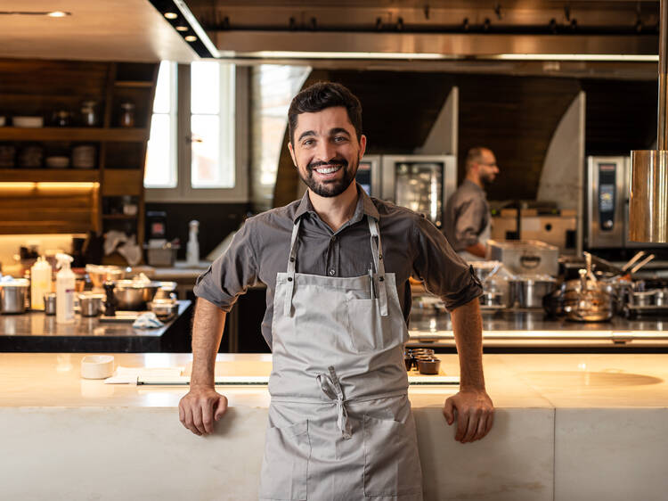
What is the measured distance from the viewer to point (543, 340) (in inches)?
150

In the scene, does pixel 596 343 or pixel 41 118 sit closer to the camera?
pixel 596 343

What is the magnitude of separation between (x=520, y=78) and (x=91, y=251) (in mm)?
4273

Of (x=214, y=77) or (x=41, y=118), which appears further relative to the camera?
(x=214, y=77)

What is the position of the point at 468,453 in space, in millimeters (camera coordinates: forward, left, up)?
(2273, -371, -561)

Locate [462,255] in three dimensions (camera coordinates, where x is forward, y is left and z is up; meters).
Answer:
(6.40, -1.00, -0.04)

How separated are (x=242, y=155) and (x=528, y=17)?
5.16 meters

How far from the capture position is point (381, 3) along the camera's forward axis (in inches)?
163

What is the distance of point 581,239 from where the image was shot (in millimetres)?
8055

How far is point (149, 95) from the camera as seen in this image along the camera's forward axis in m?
7.30

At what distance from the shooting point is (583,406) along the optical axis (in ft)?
7.47

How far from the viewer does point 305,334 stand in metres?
2.01

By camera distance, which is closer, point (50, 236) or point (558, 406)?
point (558, 406)

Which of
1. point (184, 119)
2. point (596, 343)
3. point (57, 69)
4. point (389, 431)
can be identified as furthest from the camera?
point (184, 119)

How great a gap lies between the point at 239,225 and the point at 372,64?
4.85 meters

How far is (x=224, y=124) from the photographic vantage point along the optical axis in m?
8.97

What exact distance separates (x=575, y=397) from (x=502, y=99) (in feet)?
19.8

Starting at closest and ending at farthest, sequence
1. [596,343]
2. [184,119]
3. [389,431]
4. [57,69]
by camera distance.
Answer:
[389,431], [596,343], [57,69], [184,119]

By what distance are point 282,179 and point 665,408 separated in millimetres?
6122

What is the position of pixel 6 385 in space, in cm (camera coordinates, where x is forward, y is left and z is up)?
(250, 100, -41)

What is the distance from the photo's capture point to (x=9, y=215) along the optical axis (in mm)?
7203

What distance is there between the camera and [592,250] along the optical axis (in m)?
8.18

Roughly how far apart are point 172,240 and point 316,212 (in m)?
6.67
